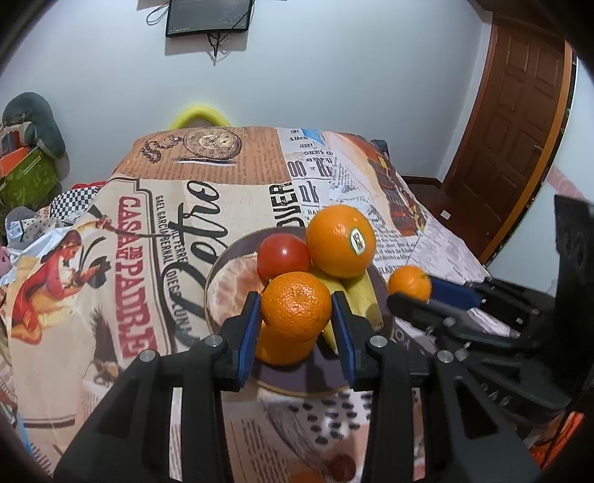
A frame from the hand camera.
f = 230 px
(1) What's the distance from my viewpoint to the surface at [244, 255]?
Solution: about 8.8 inches
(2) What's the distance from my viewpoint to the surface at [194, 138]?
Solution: about 16.5 inches
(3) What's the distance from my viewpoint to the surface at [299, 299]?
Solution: about 4.0 inches
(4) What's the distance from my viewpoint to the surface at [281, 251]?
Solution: about 7.6 inches
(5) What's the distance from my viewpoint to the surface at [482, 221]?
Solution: about 58.6 inches
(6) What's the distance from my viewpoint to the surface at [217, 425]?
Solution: about 1.6 inches
